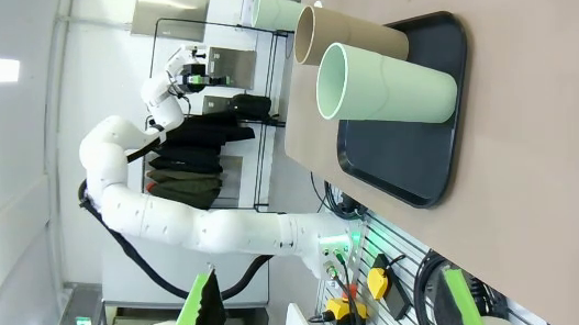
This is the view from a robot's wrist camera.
Prompt: narrower than 3.1 cm, the mint green cup seen at (364,85)?
Response: no

Prompt: What's the camera's distance to the brown cup seen at (322,27)? Tell me briefly.
Response: Roughly 50.9 cm.

Prompt: What is the length of the mint green cup seen at (364,85) at its widest or tallest, whichever is longer? Tell me briefly.
Response: 17.2 cm end to end.

Prompt: When you look at this photo, can you tell me which of the two, the mint green cup seen at (364,85) or the black tray, is positioned farther away from the camera that took it? Answer in a sentence.
Response: I think the black tray.

